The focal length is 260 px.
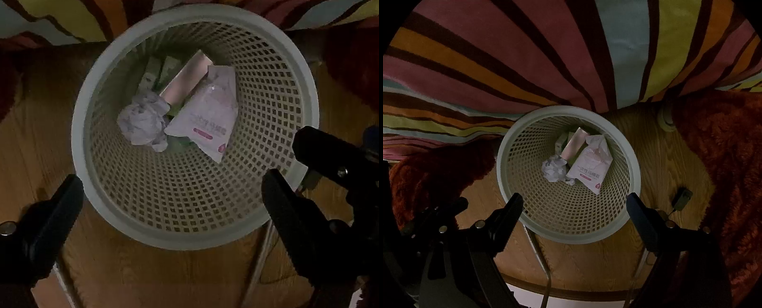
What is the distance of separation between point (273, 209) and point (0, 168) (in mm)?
474

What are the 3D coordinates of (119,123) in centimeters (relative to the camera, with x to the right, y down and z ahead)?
(-7.8, -3.3, 27.9)

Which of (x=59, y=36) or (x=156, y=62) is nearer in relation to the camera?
(x=59, y=36)

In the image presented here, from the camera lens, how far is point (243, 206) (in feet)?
0.992

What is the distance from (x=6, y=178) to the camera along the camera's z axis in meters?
0.391

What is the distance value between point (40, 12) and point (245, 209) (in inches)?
10.97

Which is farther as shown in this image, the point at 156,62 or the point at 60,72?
the point at 60,72

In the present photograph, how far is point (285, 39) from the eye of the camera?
7.96 inches

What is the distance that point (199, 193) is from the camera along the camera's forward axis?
342 mm

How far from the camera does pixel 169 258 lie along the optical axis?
53.8 centimetres

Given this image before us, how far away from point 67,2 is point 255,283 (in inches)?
29.08

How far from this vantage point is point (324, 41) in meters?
0.344

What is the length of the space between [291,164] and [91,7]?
0.252 meters

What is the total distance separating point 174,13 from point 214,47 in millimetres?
133

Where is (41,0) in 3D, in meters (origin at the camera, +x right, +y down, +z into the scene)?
(-0.082, -0.082, 0.105)

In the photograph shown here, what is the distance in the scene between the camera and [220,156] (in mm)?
357

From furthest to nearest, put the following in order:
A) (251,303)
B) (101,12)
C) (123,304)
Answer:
(251,303) → (123,304) → (101,12)

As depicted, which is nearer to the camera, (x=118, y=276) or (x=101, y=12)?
(x=101, y=12)

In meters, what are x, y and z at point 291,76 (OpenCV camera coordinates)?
(0.105, -0.075, 0.237)

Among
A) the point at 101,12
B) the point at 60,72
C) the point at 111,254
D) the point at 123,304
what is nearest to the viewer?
the point at 101,12

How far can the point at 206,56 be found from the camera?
309 mm

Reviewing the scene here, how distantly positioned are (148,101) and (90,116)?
9.8 cm

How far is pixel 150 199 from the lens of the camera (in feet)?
0.984
